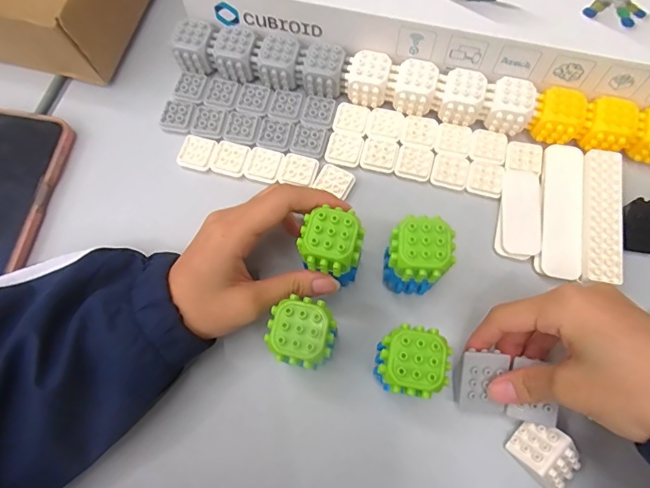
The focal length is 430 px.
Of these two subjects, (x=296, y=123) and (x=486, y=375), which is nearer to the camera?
(x=486, y=375)

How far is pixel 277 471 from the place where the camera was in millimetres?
283

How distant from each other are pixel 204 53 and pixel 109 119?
99mm

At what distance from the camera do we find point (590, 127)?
0.317m

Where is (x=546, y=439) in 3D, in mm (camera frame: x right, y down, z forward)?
(137, 121, 260)

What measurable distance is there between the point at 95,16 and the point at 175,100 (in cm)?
8.1

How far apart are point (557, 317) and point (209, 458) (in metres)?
0.235

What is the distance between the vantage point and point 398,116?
348 mm

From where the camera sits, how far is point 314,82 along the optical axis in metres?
0.342

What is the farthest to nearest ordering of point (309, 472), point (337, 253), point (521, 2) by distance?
point (521, 2)
point (309, 472)
point (337, 253)

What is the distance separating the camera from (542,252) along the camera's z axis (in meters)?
0.305

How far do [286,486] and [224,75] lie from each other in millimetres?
319

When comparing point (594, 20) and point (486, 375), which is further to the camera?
point (594, 20)

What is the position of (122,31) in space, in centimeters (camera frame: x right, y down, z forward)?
(-17.4, -18.3, 37.2)

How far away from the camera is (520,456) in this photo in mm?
262

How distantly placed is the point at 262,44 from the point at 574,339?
0.994 ft

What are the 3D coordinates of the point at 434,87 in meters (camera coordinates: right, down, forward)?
(0.084, -0.120, 0.326)

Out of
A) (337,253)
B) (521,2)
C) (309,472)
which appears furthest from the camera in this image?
(521,2)

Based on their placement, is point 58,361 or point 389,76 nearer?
point 58,361

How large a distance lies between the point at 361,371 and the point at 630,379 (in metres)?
0.157

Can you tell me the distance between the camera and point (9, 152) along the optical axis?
346 millimetres

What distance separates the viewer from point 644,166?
0.332 metres

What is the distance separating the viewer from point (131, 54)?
38.5 centimetres
